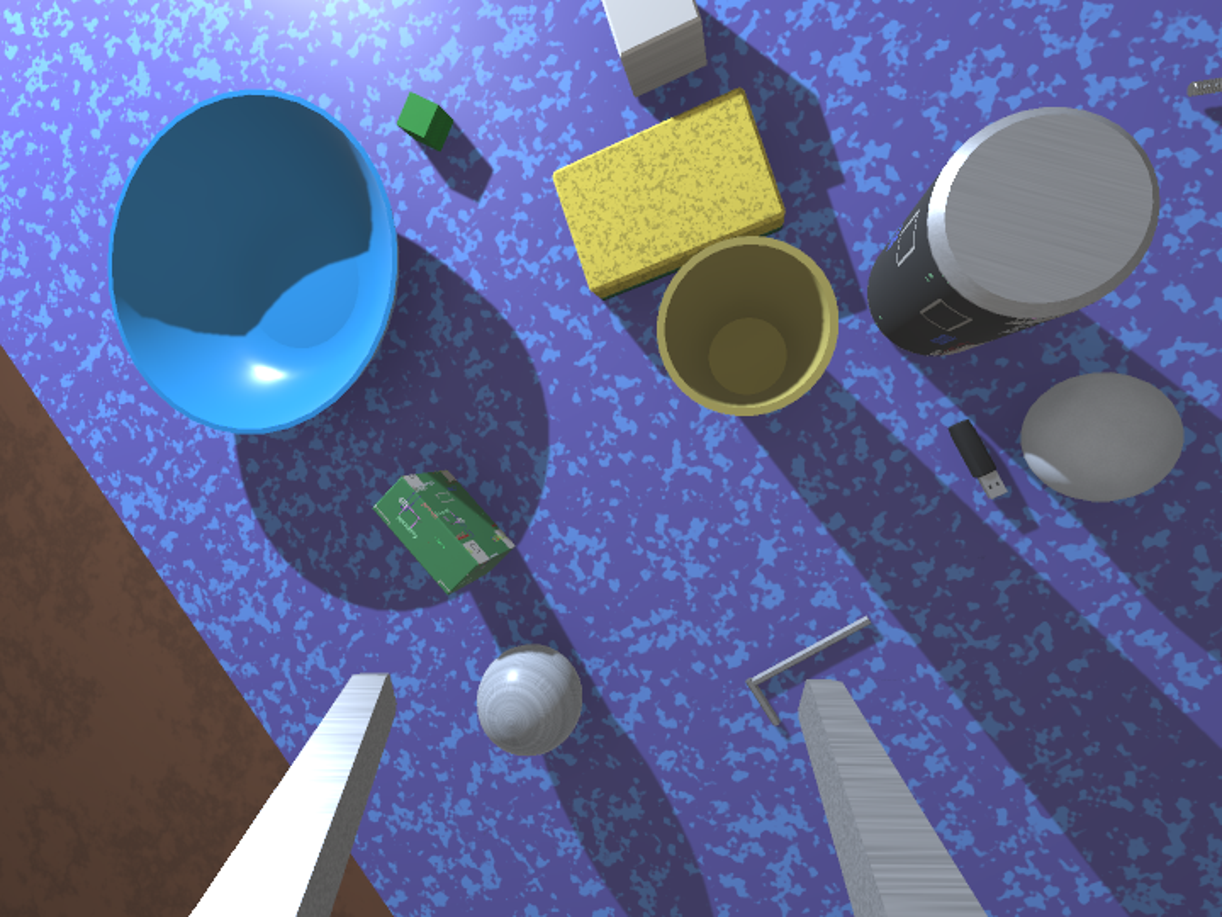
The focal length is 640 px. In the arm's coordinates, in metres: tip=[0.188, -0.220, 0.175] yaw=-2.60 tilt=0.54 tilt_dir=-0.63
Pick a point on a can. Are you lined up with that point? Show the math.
Can: at (1017, 231)
Spot straight below the gripper: (697, 520)
Error right in the picture: about 0.108 m
Error up in the picture: about 0.116 m
Picture right, in the arm's axes = (cos(yaw), sin(yaw)) = (cos(-2.60), sin(-2.60)) = (-0.857, -0.516)
Picture up, in the arm's axes = (-sin(yaw), cos(yaw)) = (0.516, -0.857)
Move = error right * picture right + error up * picture up = 0.108 * (-0.857, -0.516) + 0.116 * (0.516, -0.857) = (-0.033, -0.155) m
Goal = tip + move = (0.188, -0.220) + (-0.033, -0.155) = (0.155, -0.375) m
Distance to move = sqrt((-0.033)^2 + (-0.155)^2) = 0.158 m
Lined up (within 0.02 m)? 0.158 >= 0.02, so no
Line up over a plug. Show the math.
Plug: at (976, 457)
Spot straight below the gripper: (697, 520)
Error right in the picture: about 0.135 m
Error up in the picture: about 0.040 m
Picture right, in the arm's axes = (cos(yaw), sin(yaw)) = (cos(-2.60), sin(-2.60)) = (-0.857, -0.516)
Picture up, in the arm's axes = (-sin(yaw), cos(yaw)) = (0.516, -0.857)
Move = error right * picture right + error up * picture up = 0.135 * (-0.857, -0.516) + 0.040 * (0.516, -0.857) = (-0.095, -0.104) m
Goal = tip + move = (0.188, -0.220) + (-0.095, -0.104) = (0.093, -0.324) m
Distance to move = sqrt((-0.095)^2 + (-0.104)^2) = 0.141 m
Lined up already (within 0.02 m)? 0.141 >= 0.02, so no
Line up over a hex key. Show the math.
Hex key: at (796, 659)
Spot straight below the gripper: (697, 520)
Error right in the picture: about 0.055 m
Error up in the picture: about -0.071 m
Picture right, in the arm's axes = (cos(yaw), sin(yaw)) = (cos(-2.60), sin(-2.60)) = (-0.857, -0.516)
Picture up, in the arm's axes = (-sin(yaw), cos(yaw)) = (0.516, -0.857)
Move = error right * picture right + error up * picture up = 0.055 * (-0.857, -0.516) + (-0.071) * (0.516, -0.857) = (-0.084, 0.032) m
Goal = tip + move = (0.188, -0.220) + (-0.084, 0.032) = (0.104, -0.188) m
Distance to move = sqrt((-0.084)^2 + 0.032^2) = 0.090 m
Lined up already (within 0.02 m)? 0.090 >= 0.02, so no
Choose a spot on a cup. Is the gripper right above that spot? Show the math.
Cup: at (747, 326)
Spot straight below the gripper: (697, 520)
Error right in the picture: about 0.023 m
Error up in the picture: about 0.105 m
Picture right, in the arm's axes = (cos(yaw), sin(yaw)) = (cos(-2.60), sin(-2.60)) = (-0.857, -0.516)
Picture up, in the arm's axes = (-sin(yaw), cos(yaw)) = (0.516, -0.857)
Move = error right * picture right + error up * picture up = 0.023 * (-0.857, -0.516) + 0.105 * (0.516, -0.857) = (0.034, -0.102) m
Goal = tip + move = (0.188, -0.220) + (0.034, -0.102) = (0.222, -0.322) m
Distance to move = sqrt(0.034^2 + (-0.102)^2) = 0.108 m
Lined up (within 0.02 m)? 0.108 >= 0.02, so no
